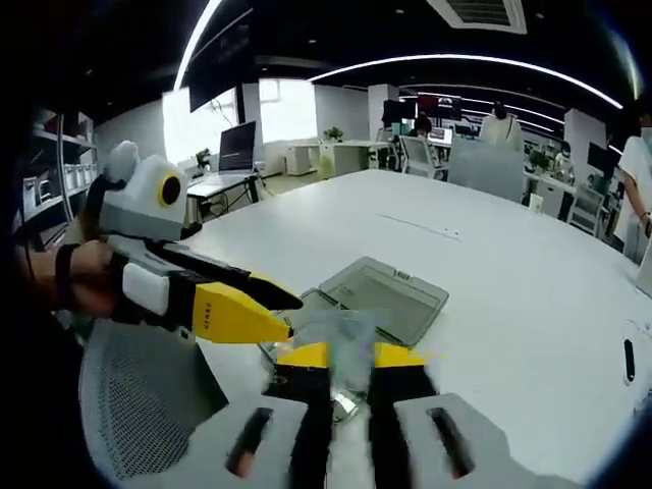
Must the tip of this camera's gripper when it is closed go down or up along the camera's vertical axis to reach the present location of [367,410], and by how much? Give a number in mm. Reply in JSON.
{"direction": "down", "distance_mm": 125}

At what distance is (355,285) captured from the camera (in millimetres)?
331

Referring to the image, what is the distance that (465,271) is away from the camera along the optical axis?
15.41 inches

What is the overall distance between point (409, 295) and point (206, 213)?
317.1cm

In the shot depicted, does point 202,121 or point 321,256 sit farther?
point 202,121

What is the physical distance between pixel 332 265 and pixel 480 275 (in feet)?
1.01

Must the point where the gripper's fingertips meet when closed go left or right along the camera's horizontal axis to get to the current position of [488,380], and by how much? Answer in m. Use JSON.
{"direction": "right", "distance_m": 0.177}

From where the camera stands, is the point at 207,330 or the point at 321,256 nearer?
the point at 207,330

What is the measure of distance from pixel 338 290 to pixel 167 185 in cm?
26.4

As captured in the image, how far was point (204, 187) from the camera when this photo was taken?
782 millimetres

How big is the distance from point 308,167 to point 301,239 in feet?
15.31

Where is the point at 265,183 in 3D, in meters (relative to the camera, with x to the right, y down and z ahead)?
(-1.674, -1.407, 4.305)

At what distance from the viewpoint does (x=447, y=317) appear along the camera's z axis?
0.30 m

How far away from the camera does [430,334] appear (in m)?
0.28

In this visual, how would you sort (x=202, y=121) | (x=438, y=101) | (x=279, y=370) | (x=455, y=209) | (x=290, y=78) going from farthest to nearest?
(x=290, y=78) > (x=202, y=121) > (x=438, y=101) > (x=455, y=209) > (x=279, y=370)

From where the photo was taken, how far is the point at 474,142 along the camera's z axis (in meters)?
0.92

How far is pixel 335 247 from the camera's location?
0.50 m

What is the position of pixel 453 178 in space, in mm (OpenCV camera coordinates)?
(618, -392, 1046)

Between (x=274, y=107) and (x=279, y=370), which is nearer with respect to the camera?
(x=279, y=370)

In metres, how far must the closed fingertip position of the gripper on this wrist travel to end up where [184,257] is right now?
0.14

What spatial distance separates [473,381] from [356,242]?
1.264 feet

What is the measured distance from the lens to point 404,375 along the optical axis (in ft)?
0.24

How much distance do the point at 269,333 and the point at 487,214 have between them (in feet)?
2.65

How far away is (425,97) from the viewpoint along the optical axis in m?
2.24

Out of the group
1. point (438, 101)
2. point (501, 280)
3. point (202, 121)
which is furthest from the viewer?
point (202, 121)

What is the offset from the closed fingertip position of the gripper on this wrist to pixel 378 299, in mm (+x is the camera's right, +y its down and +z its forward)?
(40, 17, 176)

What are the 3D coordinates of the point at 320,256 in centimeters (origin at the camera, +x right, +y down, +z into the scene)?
(-4.9, 1.6, 46.9)
